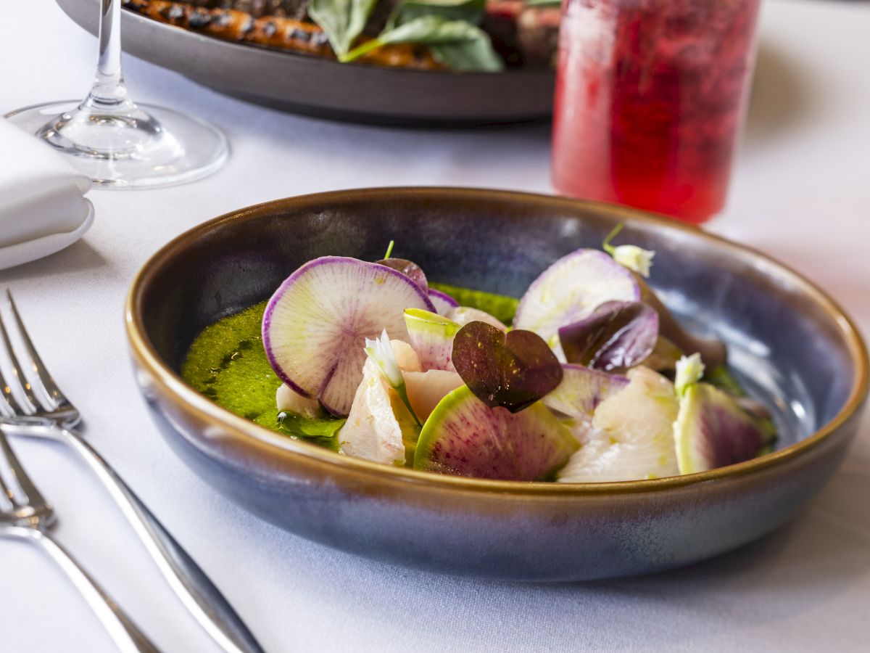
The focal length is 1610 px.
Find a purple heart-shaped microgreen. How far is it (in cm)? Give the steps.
Position in the image: (504, 365)
Edges: (453, 345), (557, 384)
Span in pixels = sqrt((557 - 453)^2 + (384 - 345)^2) = 111 px
Actual span ≈ 2.9 cm
Distance from the camera = focal length * actual span / span in pixels = 1610 * 2.9 / 111 = 42.1 cm
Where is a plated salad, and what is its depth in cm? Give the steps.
Position in the image: (487, 371)
Edges: (191, 349), (765, 410)
Span in pixels = sqrt((765 - 191)^2 + (410 - 349)^2) = 577 px
Actual span ≈ 15.1 cm
Distance from the camera = focal length * actual span / span in pixels = 1610 * 15.1 / 577 = 42.1 cm
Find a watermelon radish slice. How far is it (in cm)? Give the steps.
Position in the image: (334, 323)
Edges: (280, 378), (390, 268)
Span in pixels = sqrt((390 - 280)^2 + (378 - 268)^2) = 156 px
Actual span ≈ 4.0 cm
Distance from the camera = focal length * actual span / span in pixels = 1610 * 4.0 / 156 = 41.3 cm
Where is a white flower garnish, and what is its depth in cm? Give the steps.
Position in the image: (388, 367)
Edges: (375, 339), (419, 426)
Span in pixels = sqrt((419 - 375)^2 + (426 - 339)^2) = 97 px
Actual span ≈ 2.4 cm
Distance from the camera = focal length * actual span / span in pixels = 1610 * 2.4 / 97 = 39.8 cm
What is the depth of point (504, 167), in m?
0.672
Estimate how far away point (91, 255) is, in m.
0.438
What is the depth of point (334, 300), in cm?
42.1
